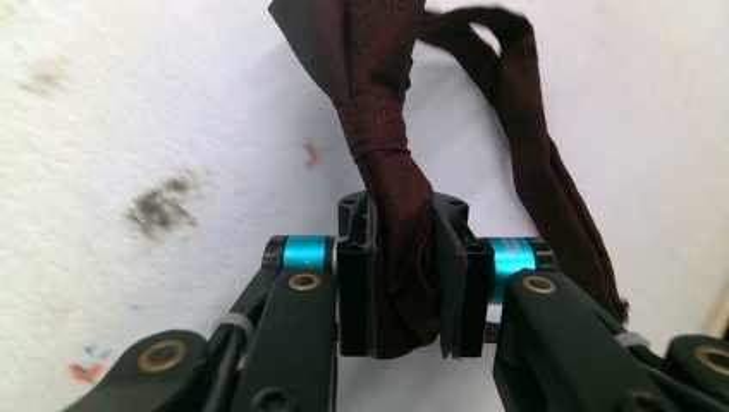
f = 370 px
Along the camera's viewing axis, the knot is 89 mm out.
